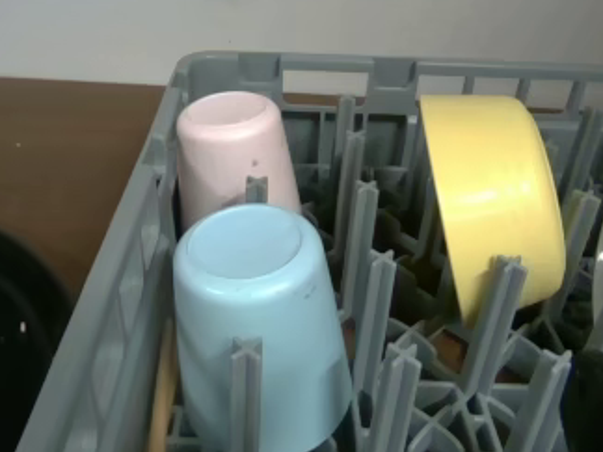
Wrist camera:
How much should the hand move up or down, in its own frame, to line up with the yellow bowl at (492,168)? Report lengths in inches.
Down 1.5 inches.

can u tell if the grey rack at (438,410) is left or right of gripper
Right.

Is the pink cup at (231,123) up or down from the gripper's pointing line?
Down.

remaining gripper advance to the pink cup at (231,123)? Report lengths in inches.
Approximately 8.5 inches.

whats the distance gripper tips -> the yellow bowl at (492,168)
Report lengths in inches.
Approximately 7.4 inches.

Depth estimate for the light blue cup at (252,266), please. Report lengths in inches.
Approximately 8.6 inches.

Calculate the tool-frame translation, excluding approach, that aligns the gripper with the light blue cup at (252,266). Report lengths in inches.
Left 0.1 inches, down 2.2 inches.

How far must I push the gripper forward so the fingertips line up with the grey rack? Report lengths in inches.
Approximately 5.2 inches.

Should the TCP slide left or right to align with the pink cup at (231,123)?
Left.

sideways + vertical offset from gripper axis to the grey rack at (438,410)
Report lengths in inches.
Right 3.2 inches, down 5.9 inches.

